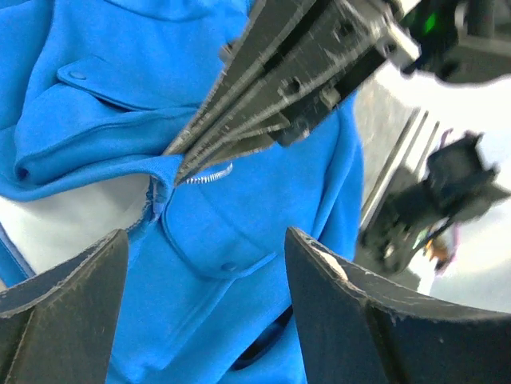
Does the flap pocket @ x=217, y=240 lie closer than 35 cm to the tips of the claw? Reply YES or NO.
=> YES
